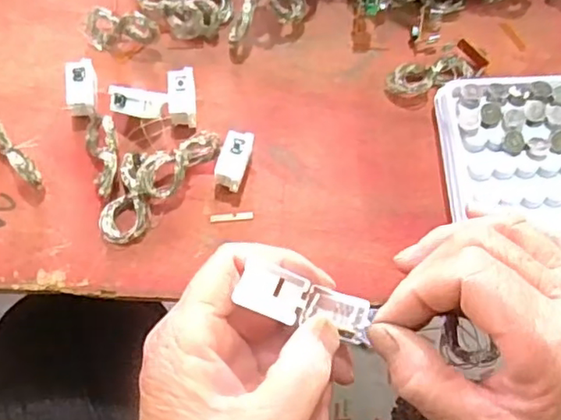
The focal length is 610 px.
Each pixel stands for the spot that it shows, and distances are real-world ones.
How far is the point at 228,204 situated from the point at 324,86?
88mm

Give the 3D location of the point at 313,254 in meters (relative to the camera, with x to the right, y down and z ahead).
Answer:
(0.017, 0.022, 0.307)

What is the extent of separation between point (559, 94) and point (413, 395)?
0.19 m

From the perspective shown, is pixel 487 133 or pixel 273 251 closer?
pixel 273 251

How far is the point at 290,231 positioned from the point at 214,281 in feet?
0.29

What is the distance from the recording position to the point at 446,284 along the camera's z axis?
214 millimetres

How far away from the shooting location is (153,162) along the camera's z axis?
0.31 meters

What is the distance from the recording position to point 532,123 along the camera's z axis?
31.1cm

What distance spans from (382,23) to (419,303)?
19.6 cm

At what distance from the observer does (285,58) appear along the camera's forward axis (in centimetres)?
34.8

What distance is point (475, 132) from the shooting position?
12.21 inches

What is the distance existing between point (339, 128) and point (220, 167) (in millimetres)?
72

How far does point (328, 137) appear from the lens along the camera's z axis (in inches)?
13.03

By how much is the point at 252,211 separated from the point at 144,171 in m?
0.06

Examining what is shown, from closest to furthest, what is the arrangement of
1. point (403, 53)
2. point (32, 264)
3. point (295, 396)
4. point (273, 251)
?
point (295, 396) → point (273, 251) → point (32, 264) → point (403, 53)

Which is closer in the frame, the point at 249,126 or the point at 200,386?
the point at 200,386

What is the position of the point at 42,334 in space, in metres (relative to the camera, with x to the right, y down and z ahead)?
(-0.159, 0.083, 0.405)

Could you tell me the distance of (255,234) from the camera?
31.2 centimetres

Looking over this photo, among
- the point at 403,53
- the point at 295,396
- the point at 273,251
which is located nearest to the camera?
the point at 295,396

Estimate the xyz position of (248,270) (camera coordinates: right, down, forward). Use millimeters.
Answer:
(-12, 23, 233)

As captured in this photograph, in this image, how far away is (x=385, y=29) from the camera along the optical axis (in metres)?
0.35

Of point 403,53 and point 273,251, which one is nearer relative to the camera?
point 273,251

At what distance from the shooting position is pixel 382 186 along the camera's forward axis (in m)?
0.32
